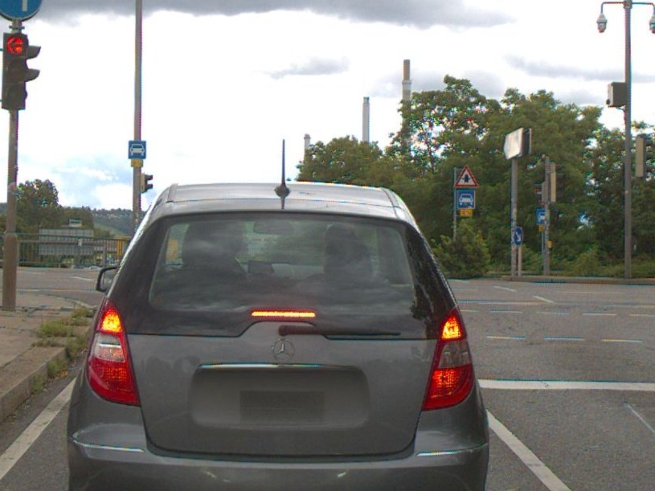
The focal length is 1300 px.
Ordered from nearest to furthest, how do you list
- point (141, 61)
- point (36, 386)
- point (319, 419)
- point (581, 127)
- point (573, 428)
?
point (319, 419), point (573, 428), point (36, 386), point (141, 61), point (581, 127)

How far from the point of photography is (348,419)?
5.04 meters

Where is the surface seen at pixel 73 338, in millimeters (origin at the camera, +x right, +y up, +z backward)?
(-2309, -810, -11791)

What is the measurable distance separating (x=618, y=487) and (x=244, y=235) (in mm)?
2645

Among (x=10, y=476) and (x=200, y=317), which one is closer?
(x=200, y=317)

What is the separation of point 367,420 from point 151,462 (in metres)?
0.85

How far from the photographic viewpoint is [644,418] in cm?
947

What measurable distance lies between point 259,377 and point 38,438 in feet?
12.0

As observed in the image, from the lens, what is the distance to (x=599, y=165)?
2153 inches

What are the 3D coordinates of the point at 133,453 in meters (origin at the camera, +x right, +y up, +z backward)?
(-0.75, -0.76, -5.03)

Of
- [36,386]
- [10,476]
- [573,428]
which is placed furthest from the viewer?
[36,386]

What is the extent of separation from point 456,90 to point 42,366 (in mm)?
66169

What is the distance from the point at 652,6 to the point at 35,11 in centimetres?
1817

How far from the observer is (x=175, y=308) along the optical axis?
5298 millimetres

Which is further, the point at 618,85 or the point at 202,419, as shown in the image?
the point at 618,85

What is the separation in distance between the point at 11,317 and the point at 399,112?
63.5 m

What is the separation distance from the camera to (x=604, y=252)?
5296 centimetres

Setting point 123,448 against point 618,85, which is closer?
point 123,448

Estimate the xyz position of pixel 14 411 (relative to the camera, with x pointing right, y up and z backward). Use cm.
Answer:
(-213, -107, -884)

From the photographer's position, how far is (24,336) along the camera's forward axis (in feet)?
41.4

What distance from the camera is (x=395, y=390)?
506 cm

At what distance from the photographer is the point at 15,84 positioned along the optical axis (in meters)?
14.9

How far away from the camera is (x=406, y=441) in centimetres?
509
